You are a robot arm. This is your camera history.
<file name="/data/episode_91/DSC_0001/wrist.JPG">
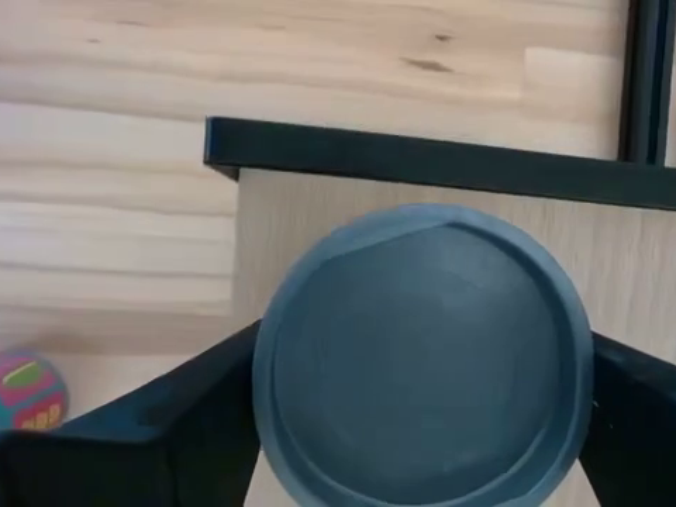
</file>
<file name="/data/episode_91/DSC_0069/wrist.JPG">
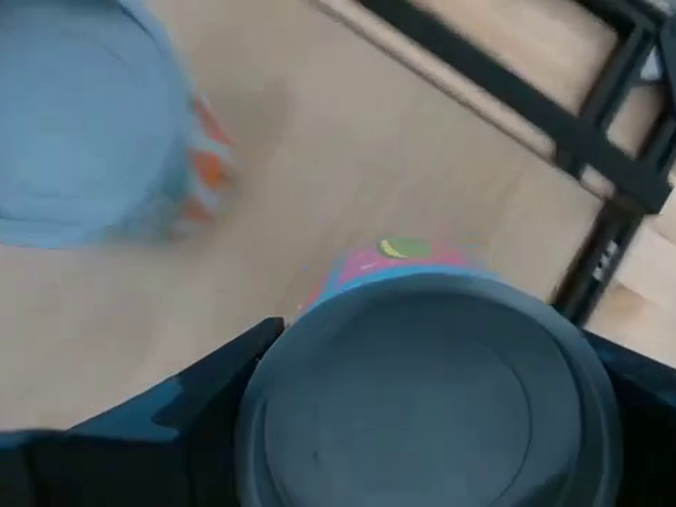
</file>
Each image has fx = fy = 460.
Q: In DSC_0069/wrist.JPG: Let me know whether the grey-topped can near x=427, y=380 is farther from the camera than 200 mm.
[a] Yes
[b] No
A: [b]
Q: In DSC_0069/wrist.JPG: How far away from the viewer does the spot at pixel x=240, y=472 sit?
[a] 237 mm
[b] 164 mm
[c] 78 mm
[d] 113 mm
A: [c]
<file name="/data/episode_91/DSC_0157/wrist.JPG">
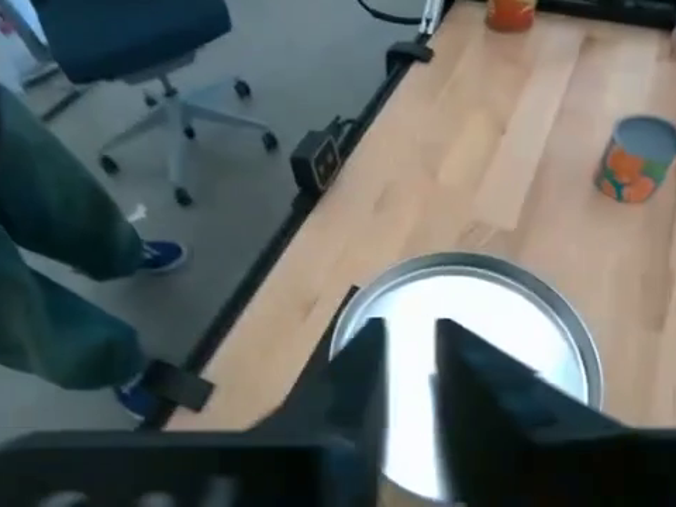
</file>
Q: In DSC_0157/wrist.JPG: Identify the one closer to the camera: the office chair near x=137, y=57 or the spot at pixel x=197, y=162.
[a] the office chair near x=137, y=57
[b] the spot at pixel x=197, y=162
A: [a]
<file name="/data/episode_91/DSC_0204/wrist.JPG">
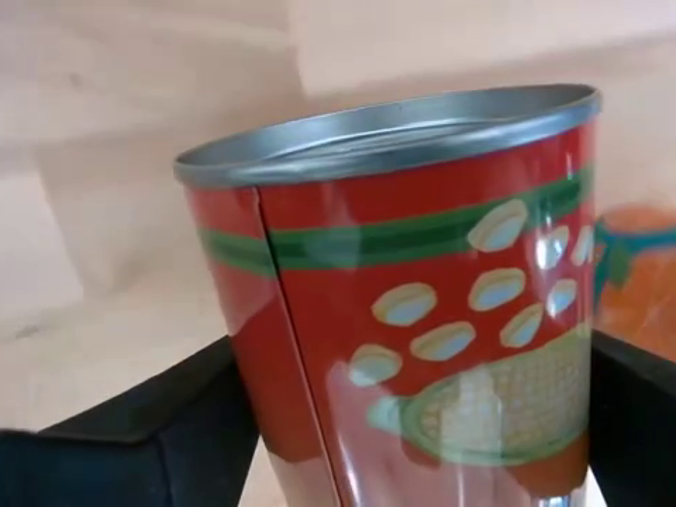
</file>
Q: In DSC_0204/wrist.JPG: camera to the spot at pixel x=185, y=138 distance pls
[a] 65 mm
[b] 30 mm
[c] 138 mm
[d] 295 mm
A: [c]
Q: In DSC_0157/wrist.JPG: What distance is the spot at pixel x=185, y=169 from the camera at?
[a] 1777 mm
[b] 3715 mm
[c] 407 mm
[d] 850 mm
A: [a]
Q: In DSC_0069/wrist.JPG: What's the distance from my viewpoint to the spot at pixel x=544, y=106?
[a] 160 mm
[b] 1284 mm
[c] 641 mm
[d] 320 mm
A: [d]
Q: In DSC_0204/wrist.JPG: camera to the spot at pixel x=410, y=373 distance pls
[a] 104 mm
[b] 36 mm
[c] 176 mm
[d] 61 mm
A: [d]
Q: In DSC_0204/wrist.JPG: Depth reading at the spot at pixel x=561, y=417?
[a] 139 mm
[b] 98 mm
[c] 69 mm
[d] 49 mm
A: [c]
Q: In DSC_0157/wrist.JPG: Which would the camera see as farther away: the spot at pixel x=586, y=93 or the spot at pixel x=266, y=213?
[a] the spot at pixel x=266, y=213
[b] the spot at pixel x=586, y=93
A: [a]
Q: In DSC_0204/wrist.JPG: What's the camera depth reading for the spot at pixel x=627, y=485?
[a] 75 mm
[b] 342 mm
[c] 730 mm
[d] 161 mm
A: [a]
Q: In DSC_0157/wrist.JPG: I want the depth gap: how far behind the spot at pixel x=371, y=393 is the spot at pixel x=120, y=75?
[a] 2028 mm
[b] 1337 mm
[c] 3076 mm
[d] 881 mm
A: [b]
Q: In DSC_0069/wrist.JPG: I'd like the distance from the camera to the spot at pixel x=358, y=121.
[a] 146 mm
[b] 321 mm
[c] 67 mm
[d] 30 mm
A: [b]
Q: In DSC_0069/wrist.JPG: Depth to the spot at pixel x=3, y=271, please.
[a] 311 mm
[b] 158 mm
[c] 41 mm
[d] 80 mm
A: [a]
